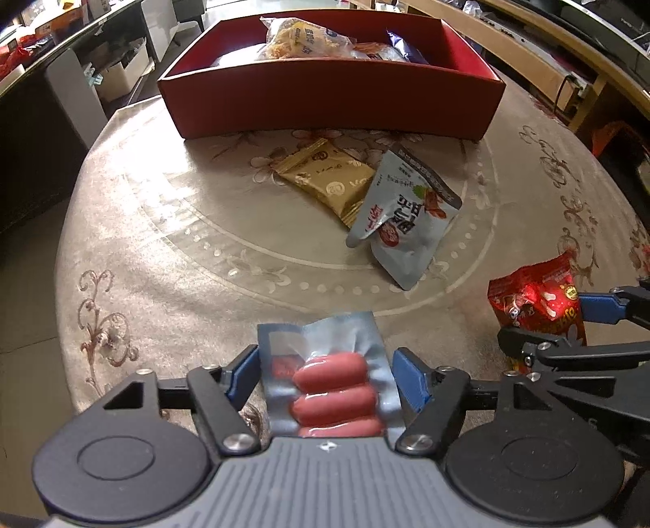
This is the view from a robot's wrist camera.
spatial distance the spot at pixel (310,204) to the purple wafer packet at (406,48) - 7.5 inches
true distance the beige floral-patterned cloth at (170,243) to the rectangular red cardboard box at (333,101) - 6.3 inches
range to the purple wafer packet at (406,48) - 8.4 inches
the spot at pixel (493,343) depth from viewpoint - 6.3 inches
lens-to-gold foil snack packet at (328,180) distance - 7.6 inches
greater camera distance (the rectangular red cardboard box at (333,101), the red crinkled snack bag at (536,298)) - the rectangular red cardboard box
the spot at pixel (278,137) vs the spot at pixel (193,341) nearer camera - the spot at pixel (193,341)
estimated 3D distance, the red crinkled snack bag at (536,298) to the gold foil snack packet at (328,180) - 5.9 inches
